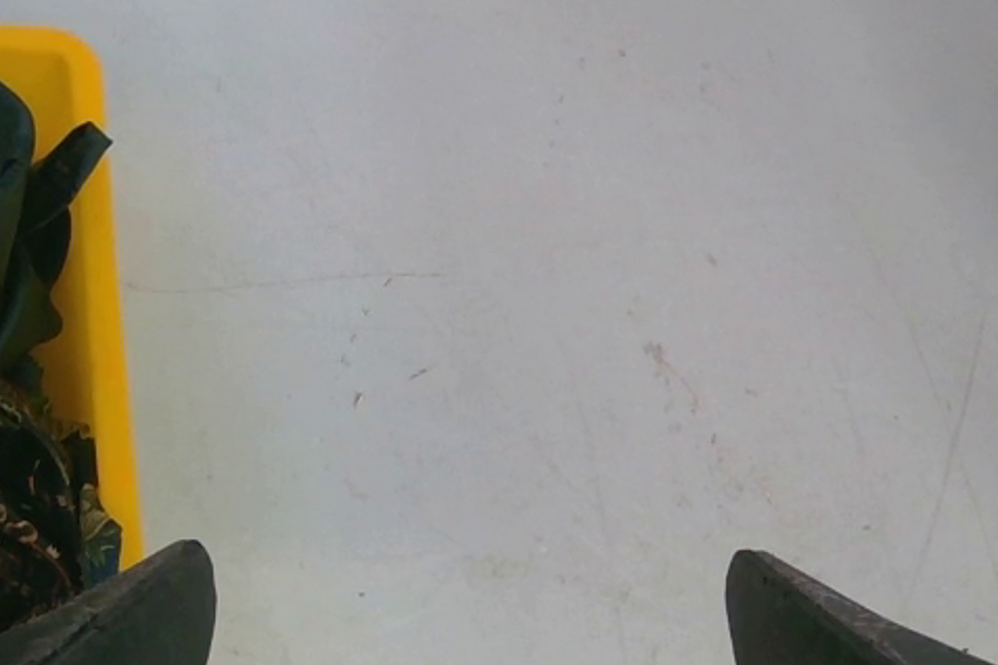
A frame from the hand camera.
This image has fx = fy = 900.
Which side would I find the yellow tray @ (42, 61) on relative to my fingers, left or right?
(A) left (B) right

A

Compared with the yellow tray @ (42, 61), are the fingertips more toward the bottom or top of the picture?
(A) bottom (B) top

A

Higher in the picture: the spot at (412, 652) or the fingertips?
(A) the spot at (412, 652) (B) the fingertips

B

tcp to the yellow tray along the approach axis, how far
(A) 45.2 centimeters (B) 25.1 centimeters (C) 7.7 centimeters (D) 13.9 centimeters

B

